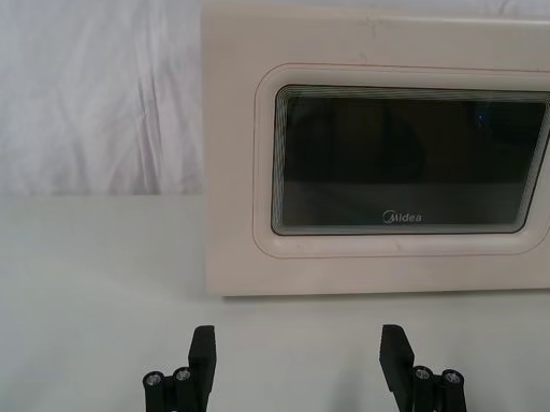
### I'd like the distance from the camera to point (469, 92). Tell me briefly.
Approximately 32.5 centimetres.

### Please report the distance between the lens and point (520, 192). Tell me briefly.
37.2 centimetres or so.

### Say the depth of point (349, 45). Tell me briefly.
Depth: 29.6 centimetres.

